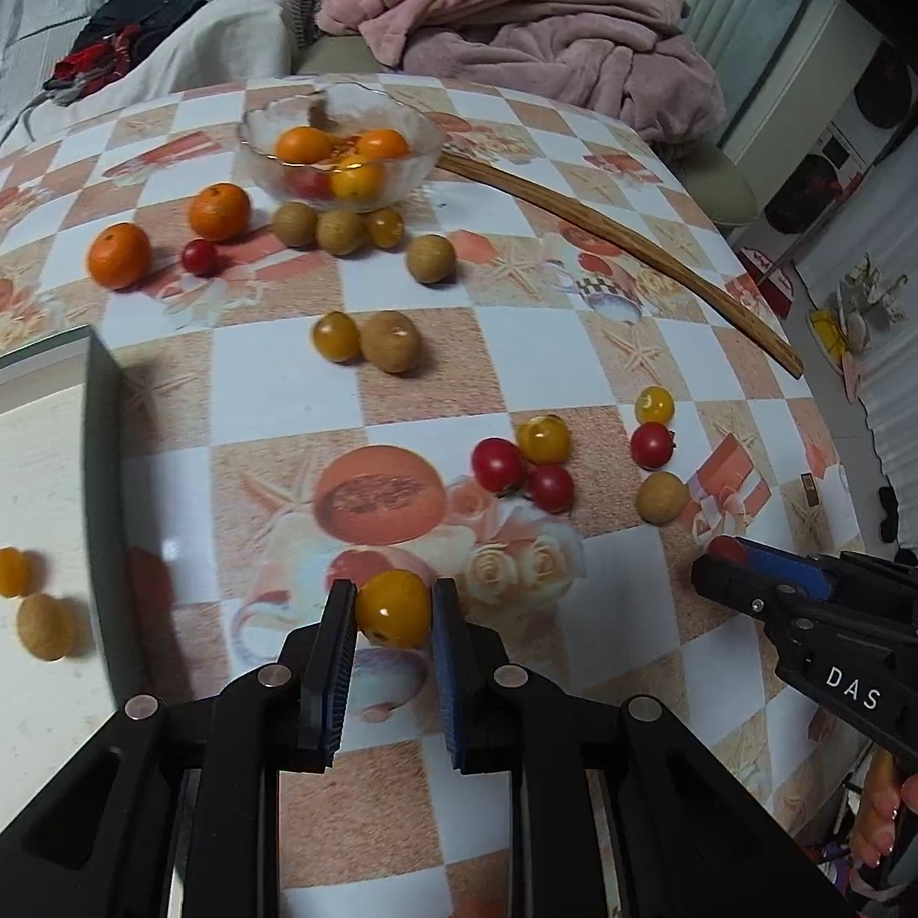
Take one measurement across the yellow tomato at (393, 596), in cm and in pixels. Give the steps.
True span ≈ 2.2 cm
Edge pixels: (393, 568), (393, 648)
Span in pixels = 648 − 568 = 80 px
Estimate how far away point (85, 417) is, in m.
0.13
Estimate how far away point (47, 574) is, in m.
0.14
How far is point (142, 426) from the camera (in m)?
0.17
